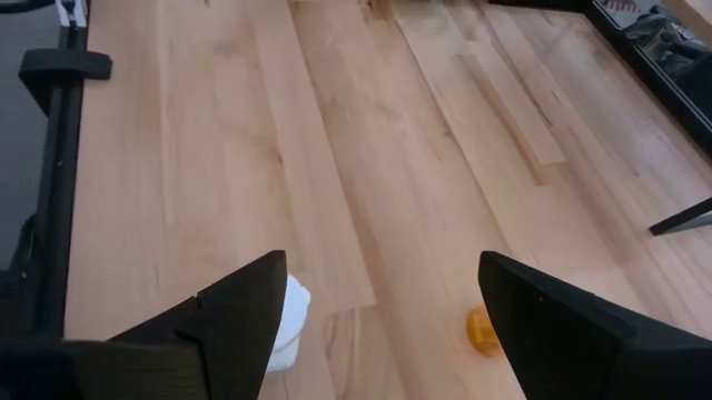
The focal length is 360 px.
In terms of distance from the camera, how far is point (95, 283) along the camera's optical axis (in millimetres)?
228

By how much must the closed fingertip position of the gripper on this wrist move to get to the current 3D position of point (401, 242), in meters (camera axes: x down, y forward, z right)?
(0.015, 0.189, 0.027)

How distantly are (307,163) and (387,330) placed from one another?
15.2 cm

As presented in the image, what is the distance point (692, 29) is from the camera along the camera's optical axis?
33.3 cm

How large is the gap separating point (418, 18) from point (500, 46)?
0.12 metres

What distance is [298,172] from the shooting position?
0.31 meters

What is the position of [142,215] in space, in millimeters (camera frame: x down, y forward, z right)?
(9, 258, -153)

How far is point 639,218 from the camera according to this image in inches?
15.34

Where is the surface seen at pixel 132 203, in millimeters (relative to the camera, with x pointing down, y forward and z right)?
(1, 260, -161)

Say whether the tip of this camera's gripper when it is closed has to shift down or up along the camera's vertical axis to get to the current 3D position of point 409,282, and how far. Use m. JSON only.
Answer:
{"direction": "down", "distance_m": 0.044}

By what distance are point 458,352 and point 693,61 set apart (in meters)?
0.59

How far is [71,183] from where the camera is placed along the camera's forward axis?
25.7 cm

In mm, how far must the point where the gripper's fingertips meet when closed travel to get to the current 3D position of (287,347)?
89

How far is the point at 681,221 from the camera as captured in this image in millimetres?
357

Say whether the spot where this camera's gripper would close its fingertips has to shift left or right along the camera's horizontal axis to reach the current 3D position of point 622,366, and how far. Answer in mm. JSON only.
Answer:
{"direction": "right", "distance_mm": 33}

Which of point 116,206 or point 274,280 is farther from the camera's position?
point 116,206

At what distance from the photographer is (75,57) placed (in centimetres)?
30.2

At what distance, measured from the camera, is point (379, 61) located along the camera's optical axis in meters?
0.41

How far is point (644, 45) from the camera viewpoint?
1.831ft

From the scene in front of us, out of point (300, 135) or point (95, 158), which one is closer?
point (95, 158)

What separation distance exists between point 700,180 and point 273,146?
53.0 centimetres

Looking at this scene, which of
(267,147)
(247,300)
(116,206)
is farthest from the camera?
(267,147)

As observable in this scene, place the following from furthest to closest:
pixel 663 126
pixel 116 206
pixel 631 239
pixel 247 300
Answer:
pixel 663 126, pixel 631 239, pixel 116 206, pixel 247 300

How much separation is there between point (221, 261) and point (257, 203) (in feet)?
0.17

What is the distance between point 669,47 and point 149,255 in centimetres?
74.4

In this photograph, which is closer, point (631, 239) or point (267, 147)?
point (267, 147)

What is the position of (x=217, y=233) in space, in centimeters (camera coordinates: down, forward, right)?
(2.3, 26.4, -10.1)
